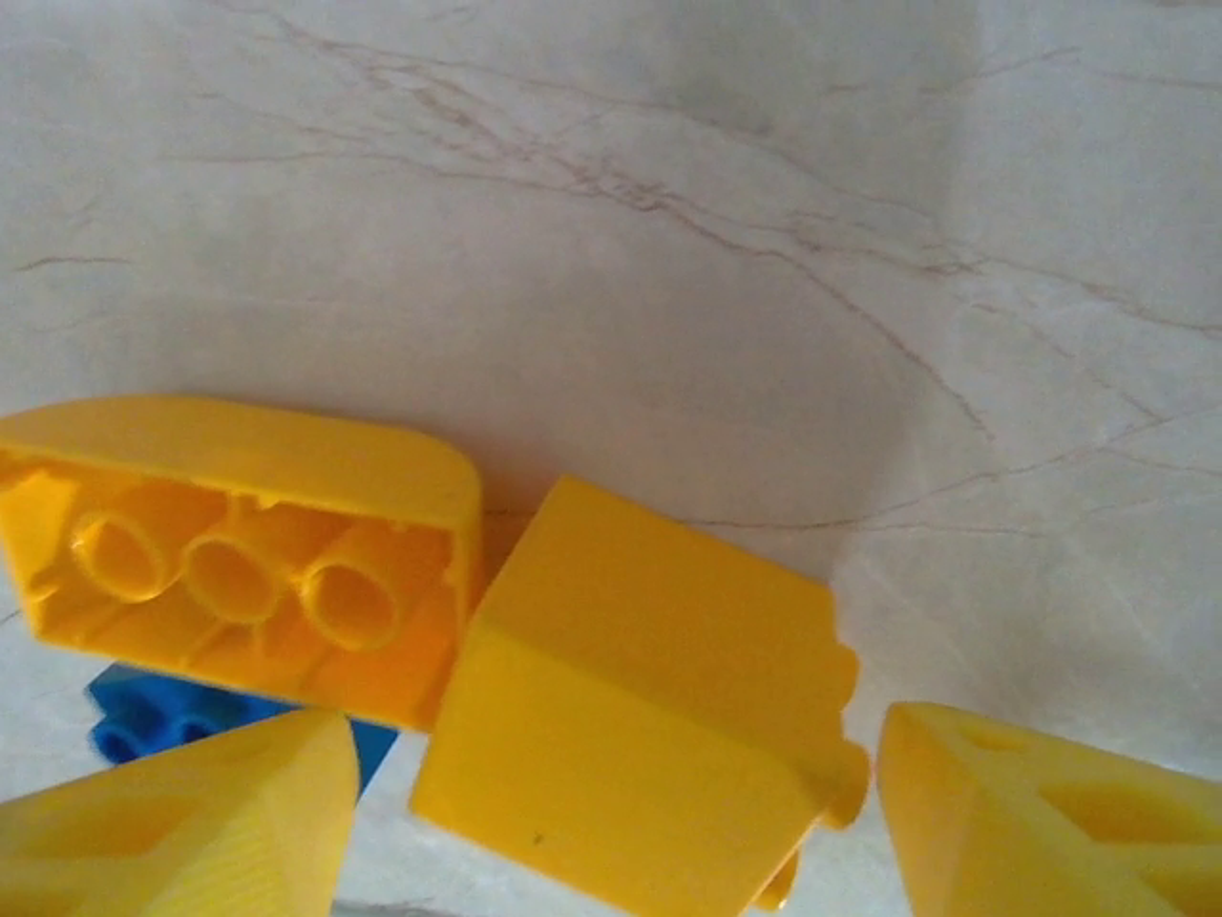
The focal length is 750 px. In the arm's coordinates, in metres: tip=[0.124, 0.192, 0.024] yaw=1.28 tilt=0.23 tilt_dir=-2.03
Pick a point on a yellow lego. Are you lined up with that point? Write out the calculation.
Yellow lego: pixel (638, 740)
Going straight down, the gripper lands at: (614, 744)
Gap right in the image: about 0.006 m
Gap up in the image: about 0.016 m
Image right, in the arm's axes = (cos(yaw), sin(yaw)) = (cos(1.28), sin(1.28)) = (0.287, 0.958)
Image up, in the arm's axes = (-sin(yaw), cos(yaw)) = (-0.958, 0.287)
Move = gap right * image right + gap up * image up = 0.006 * (0.287, 0.958) + 0.016 * (-0.958, 0.287) = (-0.014, 0.010) m
New position = tip + move = (0.124, 0.192) + (-0.014, 0.010) = (0.110, 0.202) m
Distance to move = sqrt((-0.014)^2 + 0.010^2) = 0.017 m
Lined up (within 0.02 m)? 0.017 < 0.02, so yes
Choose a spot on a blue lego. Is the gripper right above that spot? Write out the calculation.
Blue lego: pixel (155, 711)
Going straight down, the gripper lands at: (614, 744)
Gap right in the image: about -0.068 m
Gap up in the image: about -0.007 m, after correcting for the viewing angle (in raw pixels, the point is above the landing spot)
Image right, in the arm's axes = (cos(yaw), sin(yaw)) = (cos(1.28), sin(1.28)) = (0.287, 0.958)
Image up, in the arm's axes = (-sin(yaw), cos(yaw)) = (-0.958, 0.287)
Move = gap right * image right + gap up * image up = -0.068 * (0.287, 0.958) + (-0.007) * (-0.958, 0.287) = (-0.013, -0.067) m
New position = tip + move = (0.124, 0.192) + (-0.013, -0.067) = (0.111, 0.125) m
Distance to move = sqrt((-0.013)^2 + (-0.067)^2) = 0.068 m
Lined up (within 0.02 m)? 0.068 >= 0.02, so no
